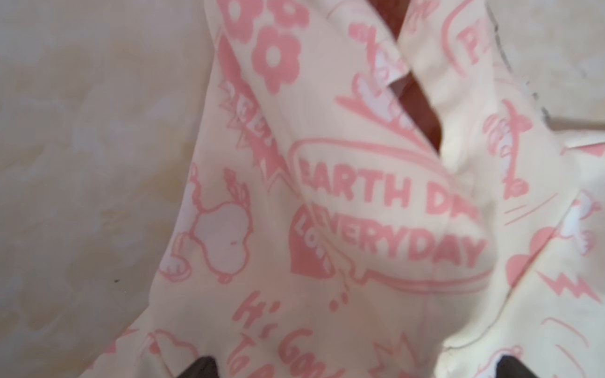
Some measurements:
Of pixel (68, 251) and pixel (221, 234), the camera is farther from pixel (68, 251).
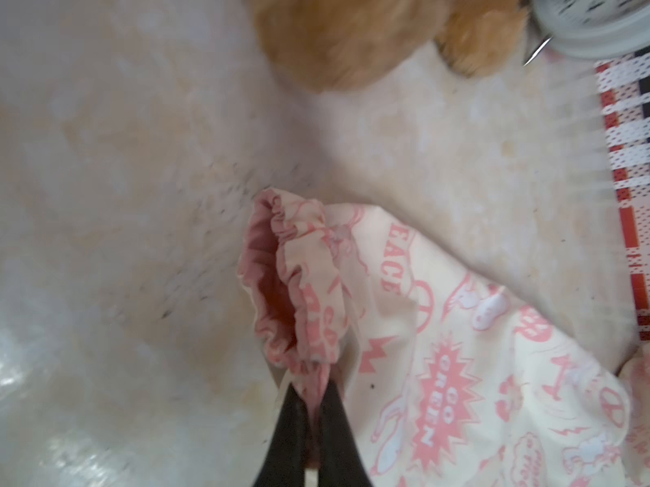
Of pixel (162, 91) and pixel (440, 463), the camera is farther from pixel (440, 463).
